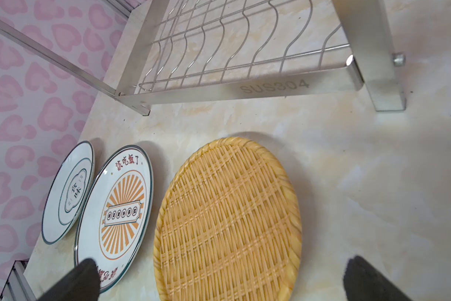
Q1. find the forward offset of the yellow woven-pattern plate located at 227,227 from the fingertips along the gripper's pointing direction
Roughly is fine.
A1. Around 12 centimetres forward.

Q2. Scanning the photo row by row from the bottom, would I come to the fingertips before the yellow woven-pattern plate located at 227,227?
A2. Yes.

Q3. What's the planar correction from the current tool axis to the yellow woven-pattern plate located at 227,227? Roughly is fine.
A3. You'd move 1 centimetre right and 11 centimetres down.

